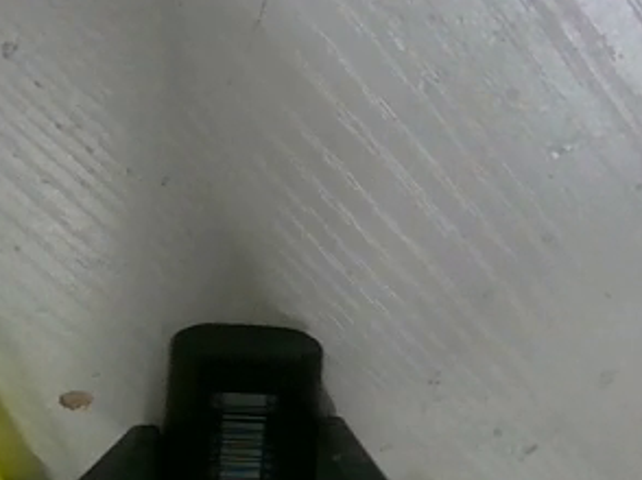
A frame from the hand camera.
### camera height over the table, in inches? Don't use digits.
Five inches

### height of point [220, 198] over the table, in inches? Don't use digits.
Zero inches

